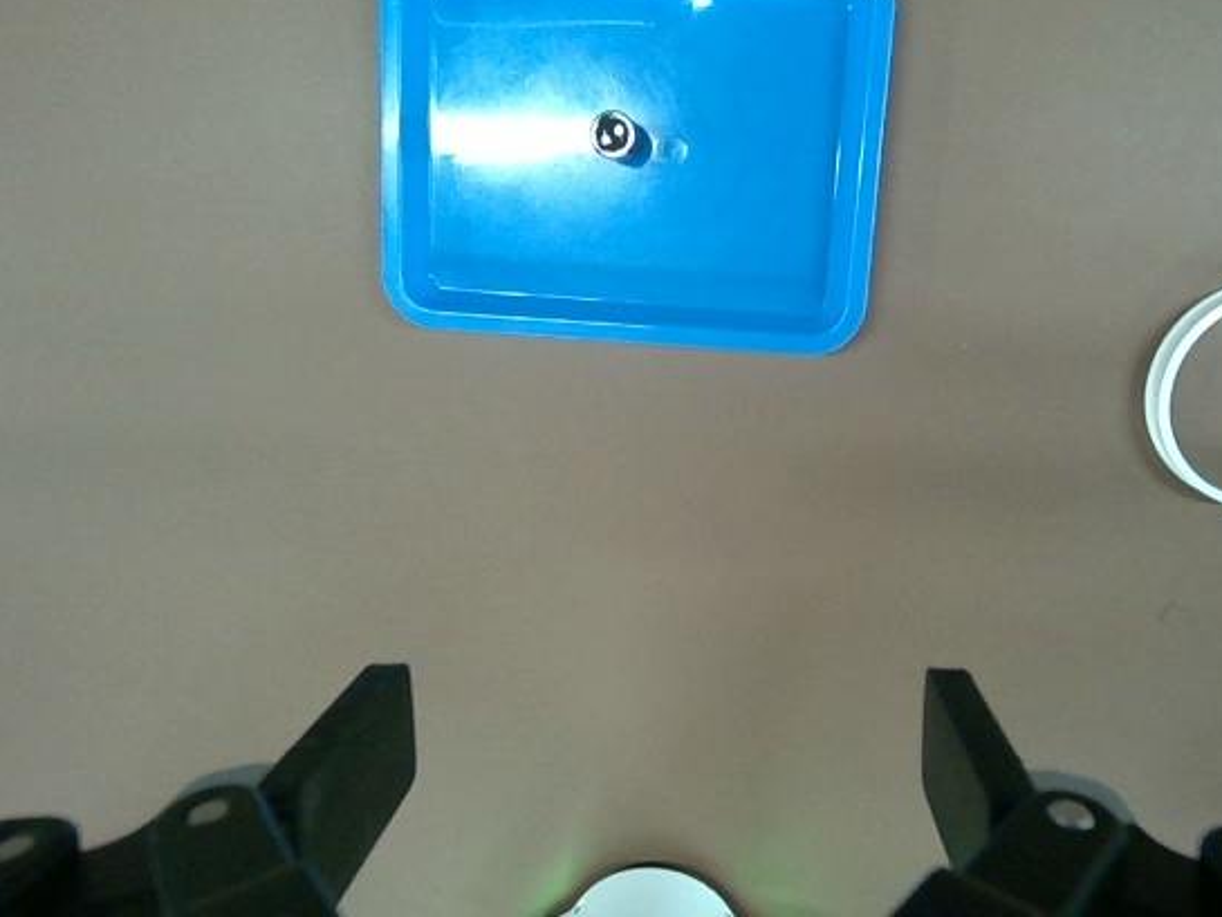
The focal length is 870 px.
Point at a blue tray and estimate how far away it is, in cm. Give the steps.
Location: (633, 119)
Edge pixels: (384, 119), (880, 152)
Size in the image = sqrt((880 - 384)^2 + (152 - 119)^2) = 497 px
Real size: about 33.3 cm
Depth = focal length * real size / size in the image = 870 * 33.3 / 497 = 58.3 cm
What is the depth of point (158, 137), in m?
0.606
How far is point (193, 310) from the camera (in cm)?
62.9
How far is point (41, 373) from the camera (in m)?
0.641
